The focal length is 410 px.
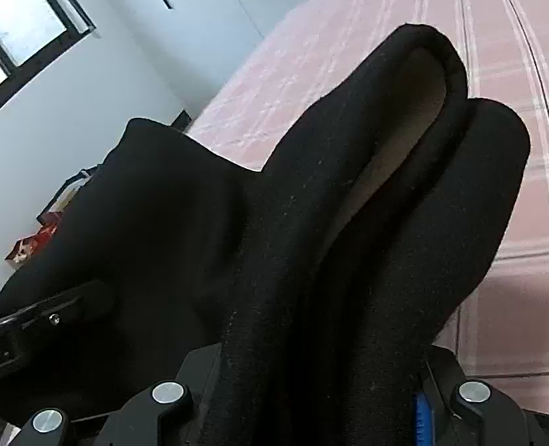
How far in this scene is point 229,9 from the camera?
6.136 ft

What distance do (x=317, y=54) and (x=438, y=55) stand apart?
66.1cm

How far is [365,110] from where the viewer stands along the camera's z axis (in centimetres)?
8.7

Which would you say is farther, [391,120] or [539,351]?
[539,351]

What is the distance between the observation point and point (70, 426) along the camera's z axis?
0.231 feet

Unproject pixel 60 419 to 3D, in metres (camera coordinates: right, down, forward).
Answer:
(-0.045, 0.040, 0.069)

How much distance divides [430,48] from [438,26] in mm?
537

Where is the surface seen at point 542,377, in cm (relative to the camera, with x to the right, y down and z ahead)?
(14.1, 8.5, 17.6)

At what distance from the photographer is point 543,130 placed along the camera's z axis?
29.0 centimetres

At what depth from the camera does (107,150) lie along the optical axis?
1.996 metres

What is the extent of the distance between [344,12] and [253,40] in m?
1.257

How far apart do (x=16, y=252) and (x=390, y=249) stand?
168.7 cm

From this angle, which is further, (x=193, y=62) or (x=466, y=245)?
(x=193, y=62)

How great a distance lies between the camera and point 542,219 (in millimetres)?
240

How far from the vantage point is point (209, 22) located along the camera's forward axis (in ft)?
6.419

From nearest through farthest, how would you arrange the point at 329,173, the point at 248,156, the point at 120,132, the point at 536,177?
the point at 329,173 → the point at 536,177 → the point at 248,156 → the point at 120,132

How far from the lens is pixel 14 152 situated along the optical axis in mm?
1577

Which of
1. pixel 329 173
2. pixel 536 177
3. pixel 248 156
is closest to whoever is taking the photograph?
pixel 329 173

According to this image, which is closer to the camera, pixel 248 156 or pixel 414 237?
pixel 414 237

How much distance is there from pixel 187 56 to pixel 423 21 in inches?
73.26

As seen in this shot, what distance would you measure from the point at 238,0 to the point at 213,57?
38.9 cm

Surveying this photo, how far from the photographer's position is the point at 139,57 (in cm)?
218.4

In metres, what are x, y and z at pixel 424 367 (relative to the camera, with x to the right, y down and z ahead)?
(0.034, 0.034, 0.087)
